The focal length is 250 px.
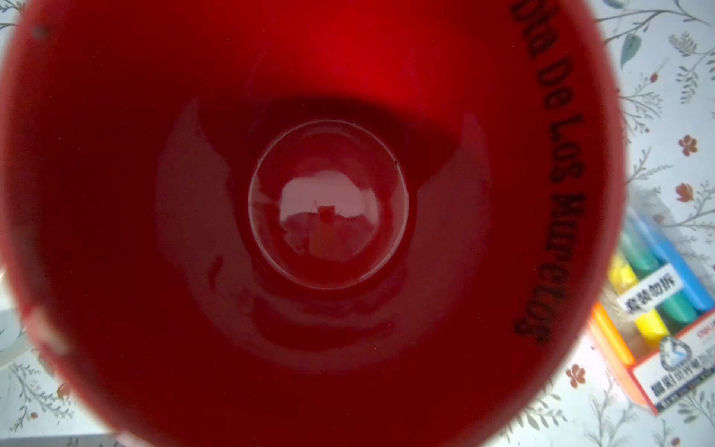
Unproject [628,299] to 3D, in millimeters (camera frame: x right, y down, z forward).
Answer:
(220, 59, 194)

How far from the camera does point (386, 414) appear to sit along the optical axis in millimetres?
60

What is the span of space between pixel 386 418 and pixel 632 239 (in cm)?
26.2

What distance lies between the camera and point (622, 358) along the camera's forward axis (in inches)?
7.68

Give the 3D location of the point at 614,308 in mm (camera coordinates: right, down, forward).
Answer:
(212, 67, 197)

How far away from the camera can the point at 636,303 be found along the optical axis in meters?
0.194

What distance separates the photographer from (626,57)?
0.225 metres

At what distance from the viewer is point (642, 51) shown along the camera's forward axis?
0.225 metres

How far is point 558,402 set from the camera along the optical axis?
207mm

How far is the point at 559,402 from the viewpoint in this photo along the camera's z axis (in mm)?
207

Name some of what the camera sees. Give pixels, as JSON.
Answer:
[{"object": "mug", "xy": [329, 205]}]

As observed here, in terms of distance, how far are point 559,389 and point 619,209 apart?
0.813ft

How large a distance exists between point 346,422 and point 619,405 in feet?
0.937

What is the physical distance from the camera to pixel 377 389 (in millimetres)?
69

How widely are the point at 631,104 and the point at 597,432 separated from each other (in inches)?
10.33
